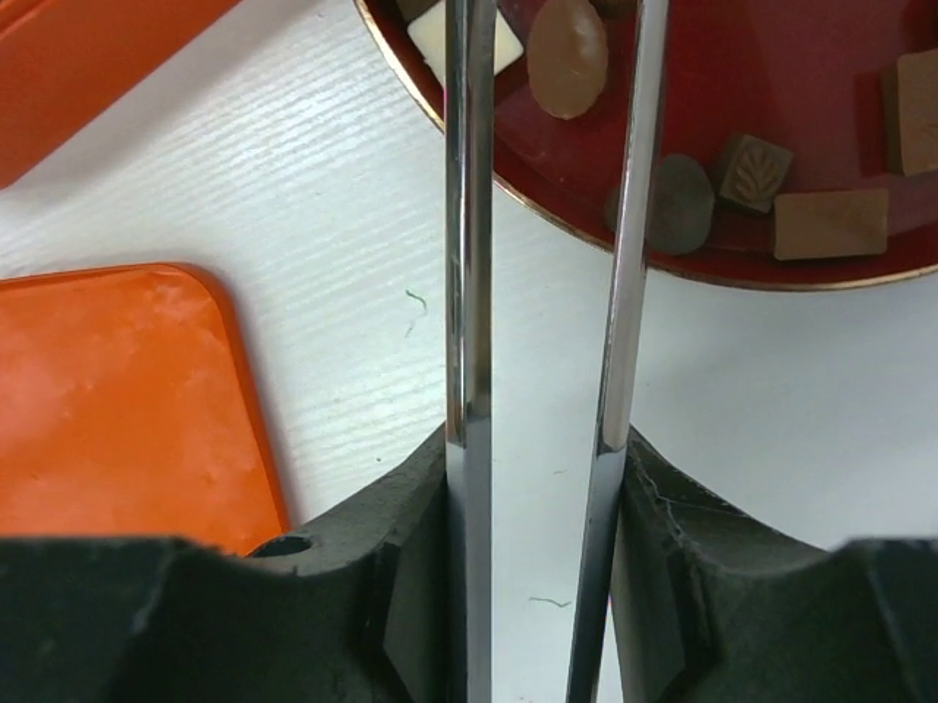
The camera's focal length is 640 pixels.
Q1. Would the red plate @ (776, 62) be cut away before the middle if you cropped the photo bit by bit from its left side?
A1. no

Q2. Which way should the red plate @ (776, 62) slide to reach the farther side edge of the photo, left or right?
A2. left

